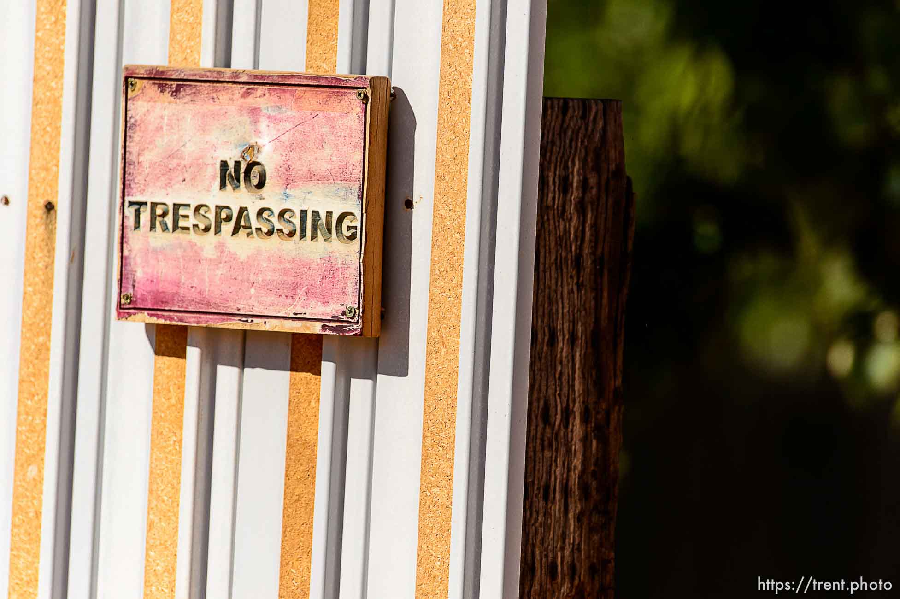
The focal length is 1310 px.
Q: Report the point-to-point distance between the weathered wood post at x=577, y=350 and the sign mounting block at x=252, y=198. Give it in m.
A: 0.39
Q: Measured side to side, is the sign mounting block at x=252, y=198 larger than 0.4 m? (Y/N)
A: N
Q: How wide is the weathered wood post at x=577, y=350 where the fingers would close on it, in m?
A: 0.09
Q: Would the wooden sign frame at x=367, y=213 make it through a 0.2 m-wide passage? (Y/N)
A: N
